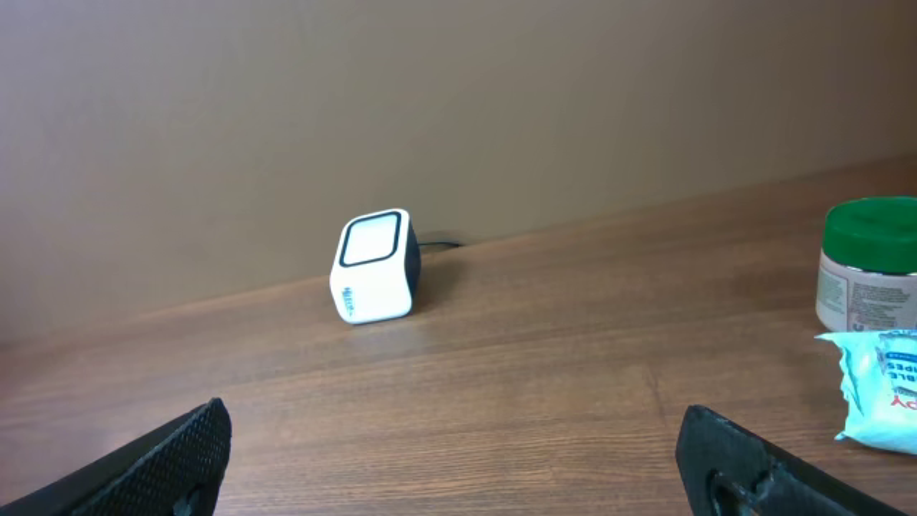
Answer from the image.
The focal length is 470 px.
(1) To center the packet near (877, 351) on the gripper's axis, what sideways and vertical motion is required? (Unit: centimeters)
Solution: Shift 24.3 cm to the right and 8.9 cm down.
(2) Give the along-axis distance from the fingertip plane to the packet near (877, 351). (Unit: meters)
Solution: Roughly 0.148 m ahead of the tips.
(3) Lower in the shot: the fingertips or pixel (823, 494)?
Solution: Pixel (823, 494) is lower in the shot.
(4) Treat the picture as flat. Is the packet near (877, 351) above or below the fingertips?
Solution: In the picture, the packet near (877, 351) is above the fingertips.
